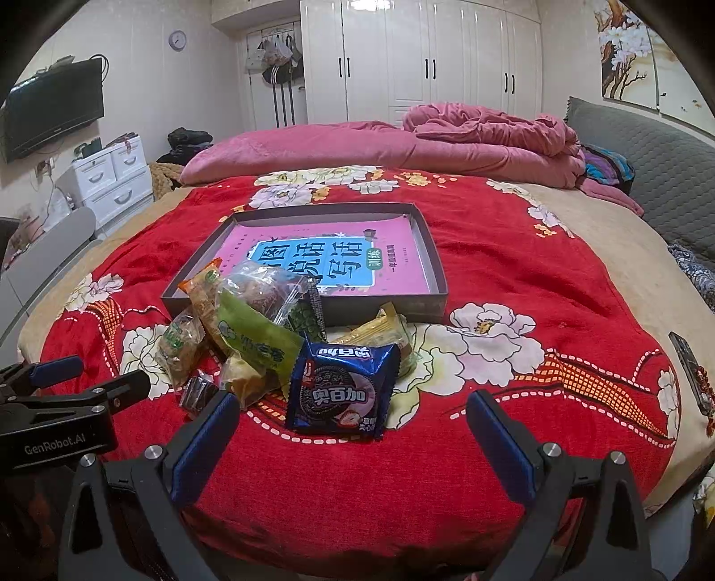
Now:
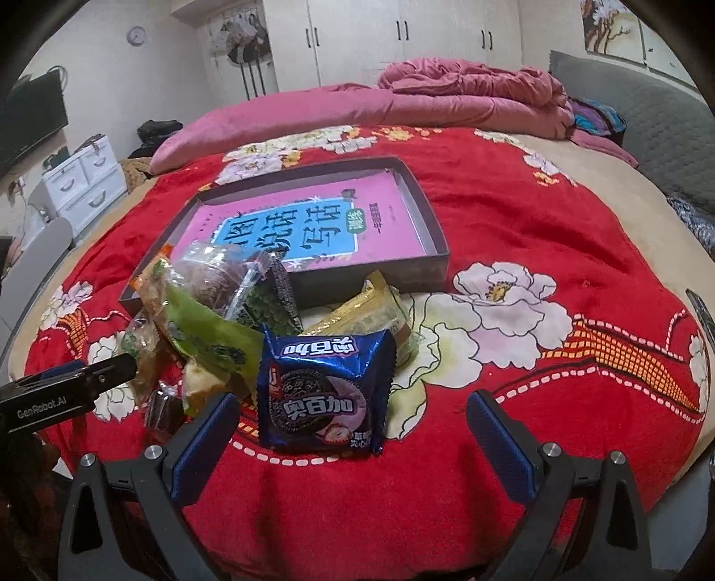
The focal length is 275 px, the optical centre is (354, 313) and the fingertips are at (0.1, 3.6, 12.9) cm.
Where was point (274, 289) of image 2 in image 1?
[310, 307]
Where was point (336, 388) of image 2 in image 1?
[355, 382]
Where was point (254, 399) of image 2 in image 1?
[284, 390]
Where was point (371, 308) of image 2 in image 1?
[383, 329]
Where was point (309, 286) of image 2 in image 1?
[333, 308]
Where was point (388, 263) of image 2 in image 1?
[398, 297]
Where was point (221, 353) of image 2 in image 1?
[264, 351]
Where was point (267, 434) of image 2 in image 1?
[293, 418]
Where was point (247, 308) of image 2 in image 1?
[290, 319]
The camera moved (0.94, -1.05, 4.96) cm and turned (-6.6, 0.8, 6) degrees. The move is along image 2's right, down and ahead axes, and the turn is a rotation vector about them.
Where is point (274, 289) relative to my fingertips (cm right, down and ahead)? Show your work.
Same point in image 1: (310, 307)
Lens distortion: small
Corrected for the turn = (310, 307) rotated by (6.6, -0.8, -6) degrees = (304, 280)
Disparity in x = 304 - 274 = 30 px
Pixels from centre = 304 - 354 = -50 px
Depth = (focal length * move right - pixels from centre * move ahead) / disparity = (275 * 0.94 - (-50) * 4.96) / 30 = (258.5 - (-248)) / 30 = 506.5 / 30 = 16.9 cm
Right of the camera: about -5.1 cm
Down from the camera: about -1.5 cm
From the fingertips = (right, down, depth) - fingertips = (-5.1, -1.5, 16.9) - (0.1, 3.6, 12.9) = (-5.2, -5.1, 4.0) cm
Between the fingers? no
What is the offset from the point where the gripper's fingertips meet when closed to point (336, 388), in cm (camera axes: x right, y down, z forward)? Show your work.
Same point in image 1: (355, 382)
Lens distortion: small
Corrected for the turn = (355, 382) rotated by (6.6, -0.8, -6) degrees = (357, 349)
Disparity in y = 349 - 388 = -39 px
Pixels from centre = 349 - 313 = 36 px
Depth = (focal length * move down - pixels from centre * move ahead) / disparity = (275 * (-1.05) - 36 * 4.96) / (-39) = (-288.75 - 178.56) / (-39) = -467.31 / (-39) = 12.0 cm
Right of the camera = (x - centre x) * depth / focal length = (336 - 354) * 12.0 / 275 = -0.8 cm
Down from the camera = (y - centre y) * depth / focal length = (388 - 313) * 12.0 / 275 = 3.3 cm
From the fingertips = (right, down, depth) - fingertips = (-0.8, 3.3, 12.0) - (0.1, 3.6, 12.9) = (-0.9, -0.3, -0.9) cm
Between the fingers? yes
